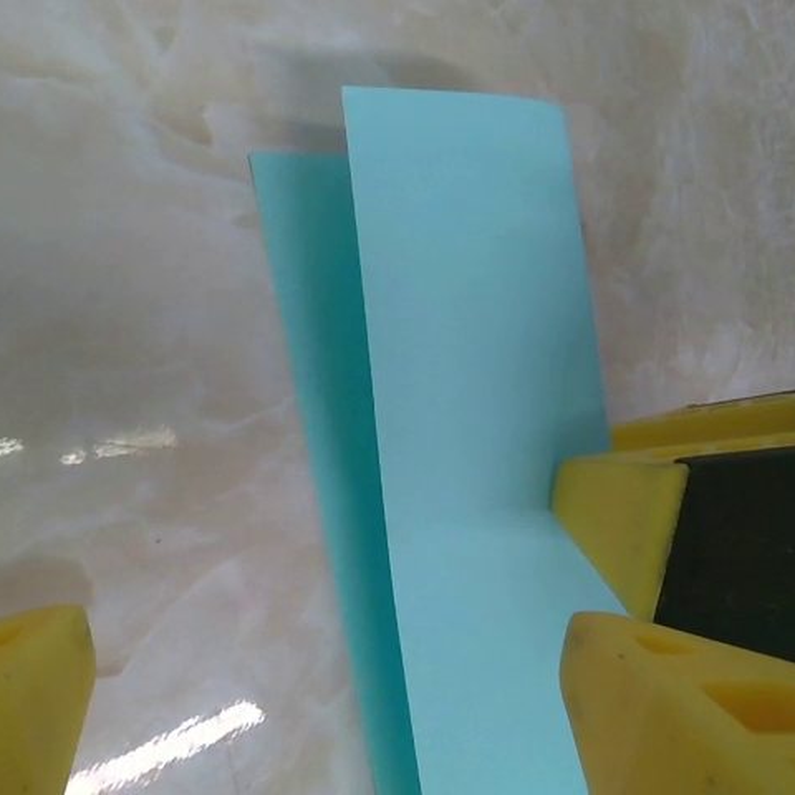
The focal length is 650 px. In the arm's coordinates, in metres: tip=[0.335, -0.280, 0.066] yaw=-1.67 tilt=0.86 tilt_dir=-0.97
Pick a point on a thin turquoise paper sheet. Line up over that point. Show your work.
Thin turquoise paper sheet: at (303, 189)
Where the gripper would land: (163, 582)
Error right in the image ≈ 0.033 m
Error up in the image ≈ 0.089 m
Image right, in the arm's axes = (cos(yaw), sin(yaw)) = (cos(-1.67), sin(-1.67)) = (-0.099, -0.995)
Image up, in the arm's axes = (-sin(yaw), cos(yaw)) = (0.995, -0.099)
Move = error right × image right + error up × image up = 0.033 × (-0.099, -0.995) + 0.089 × (0.995, -0.099) = (0.085, -0.042) m
New position = tip + move = (0.335, -0.280) + (0.085, -0.042) = (0.420, -0.322) m
Length of the move = √(0.085² + (-0.042)²) = 0.095 m
Lined up before moving (within 0.02 m)? 0.095 ≥ 0.02, so no
